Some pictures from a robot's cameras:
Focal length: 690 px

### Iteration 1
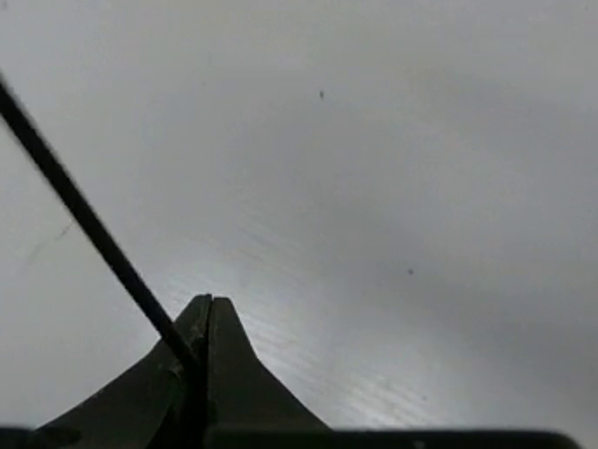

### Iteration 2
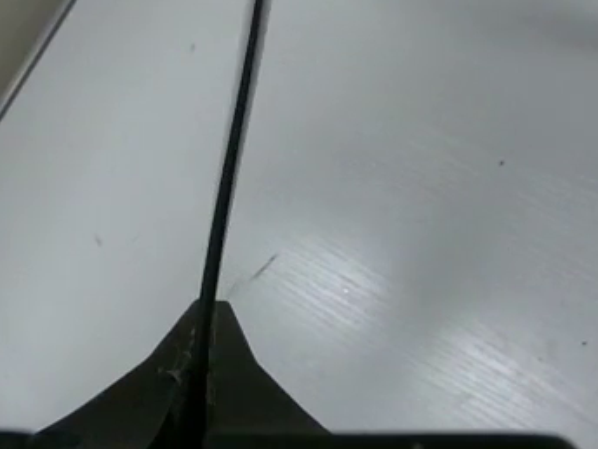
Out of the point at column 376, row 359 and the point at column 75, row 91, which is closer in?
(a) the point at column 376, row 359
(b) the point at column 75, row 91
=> a
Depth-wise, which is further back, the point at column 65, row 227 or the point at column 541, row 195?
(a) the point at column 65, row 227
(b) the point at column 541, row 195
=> a
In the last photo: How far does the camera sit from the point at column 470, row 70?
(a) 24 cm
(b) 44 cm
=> b
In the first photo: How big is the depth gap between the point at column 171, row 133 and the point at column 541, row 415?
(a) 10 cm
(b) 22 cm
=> a
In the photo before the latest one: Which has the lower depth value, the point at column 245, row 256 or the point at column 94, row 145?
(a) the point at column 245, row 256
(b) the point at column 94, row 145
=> a
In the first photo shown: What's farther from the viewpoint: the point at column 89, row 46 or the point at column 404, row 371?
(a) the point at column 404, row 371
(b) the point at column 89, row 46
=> b
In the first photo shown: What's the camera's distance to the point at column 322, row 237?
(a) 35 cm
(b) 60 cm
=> a
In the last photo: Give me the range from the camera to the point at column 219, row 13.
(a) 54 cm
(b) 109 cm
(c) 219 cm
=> a
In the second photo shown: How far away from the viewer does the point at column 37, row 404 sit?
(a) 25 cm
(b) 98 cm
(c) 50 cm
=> c
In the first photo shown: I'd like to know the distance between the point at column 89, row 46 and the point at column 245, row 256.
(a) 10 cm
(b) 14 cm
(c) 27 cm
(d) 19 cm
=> d
